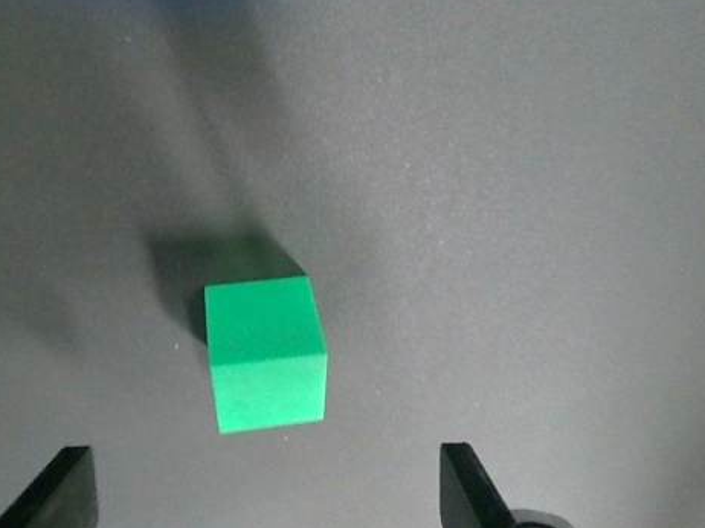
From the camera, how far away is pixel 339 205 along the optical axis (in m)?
0.18

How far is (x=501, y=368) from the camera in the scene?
26.0cm

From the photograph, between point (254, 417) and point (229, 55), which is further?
point (254, 417)

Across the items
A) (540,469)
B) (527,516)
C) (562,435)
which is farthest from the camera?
(527,516)

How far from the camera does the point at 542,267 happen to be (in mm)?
220

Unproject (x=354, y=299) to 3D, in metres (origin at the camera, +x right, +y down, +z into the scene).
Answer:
(0.000, 0.013, 0.210)

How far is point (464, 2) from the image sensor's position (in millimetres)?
145

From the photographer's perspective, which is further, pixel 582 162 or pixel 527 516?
pixel 527 516

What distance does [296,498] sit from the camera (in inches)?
11.82

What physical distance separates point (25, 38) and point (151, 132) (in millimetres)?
35

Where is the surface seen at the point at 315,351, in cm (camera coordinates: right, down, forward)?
(-1.1, 2.6, 17.6)

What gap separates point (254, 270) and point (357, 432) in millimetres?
114

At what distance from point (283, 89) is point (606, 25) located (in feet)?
0.28

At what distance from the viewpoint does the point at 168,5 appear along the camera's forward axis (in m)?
0.13

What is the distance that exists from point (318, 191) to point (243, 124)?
1.24 inches

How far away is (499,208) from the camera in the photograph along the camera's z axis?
19.5 cm

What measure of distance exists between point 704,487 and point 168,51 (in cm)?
43.7

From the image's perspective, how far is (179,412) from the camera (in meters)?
0.23

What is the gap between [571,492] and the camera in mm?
368

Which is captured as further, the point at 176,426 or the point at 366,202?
the point at 176,426

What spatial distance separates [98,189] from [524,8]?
0.395ft

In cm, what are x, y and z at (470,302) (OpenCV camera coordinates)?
(4.4, 1.5, 22.5)

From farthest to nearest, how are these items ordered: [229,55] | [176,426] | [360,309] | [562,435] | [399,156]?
1. [562,435]
2. [176,426]
3. [360,309]
4. [399,156]
5. [229,55]
